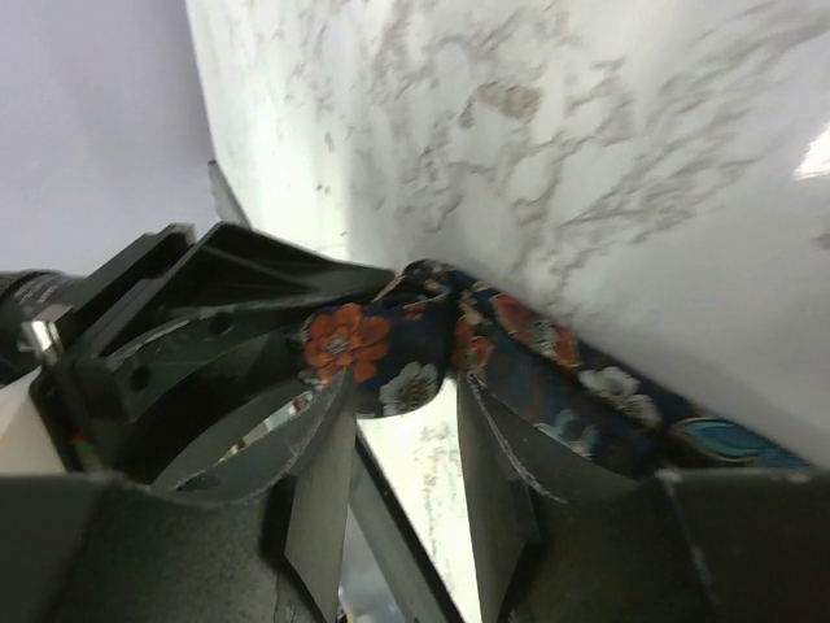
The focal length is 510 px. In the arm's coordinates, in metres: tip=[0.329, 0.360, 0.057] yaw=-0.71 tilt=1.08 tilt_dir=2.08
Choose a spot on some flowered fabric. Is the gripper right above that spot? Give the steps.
Flowered fabric: at (438, 323)
Where the gripper would land: (504, 346)
Error right in the image ≈ -0.026 m
Error up in the image ≈ -0.002 m
Image right, in the arm's axes = (cos(yaw), sin(yaw)) = (cos(-0.71), sin(-0.71)) = (0.758, -0.652)
Image up, in the arm's axes = (-sin(yaw), cos(yaw)) = (0.652, 0.758)
Move = error right × image right + error up × image up = -0.026 × (0.758, -0.652) + (-0.002) × (0.652, 0.758) = (-0.021, 0.015) m
New position = tip + move = (0.329, 0.360) + (-0.021, 0.015) = (0.308, 0.375) m
Distance to move = √((-0.021)² + 0.015²) = 0.026 m
Lined up (within 0.02 m)? 0.026 ≥ 0.02, so no
